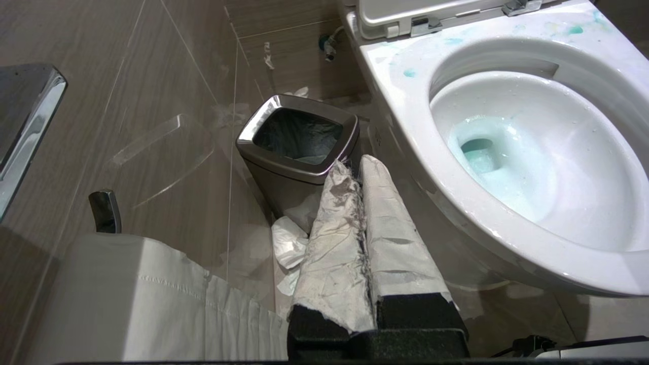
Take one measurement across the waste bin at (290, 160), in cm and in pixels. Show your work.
Real size ≈ 23.6 cm
Edges: (264, 196), (331, 106)
Size in pixels = √((331 − 264)² + (196 − 106)²) = 112 px
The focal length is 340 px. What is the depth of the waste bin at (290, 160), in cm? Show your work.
Depth = focal length × real size ÷ size in pixels = 340 × 23.6 ÷ 112 = 71.6 cm
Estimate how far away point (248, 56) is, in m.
0.991
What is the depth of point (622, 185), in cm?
47.8
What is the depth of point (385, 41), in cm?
57.9
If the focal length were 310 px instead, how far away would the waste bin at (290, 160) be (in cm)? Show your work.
Depth = focal length × real size ÷ size in pixels = 310 × 23.6 ÷ 112 = 65.3 cm
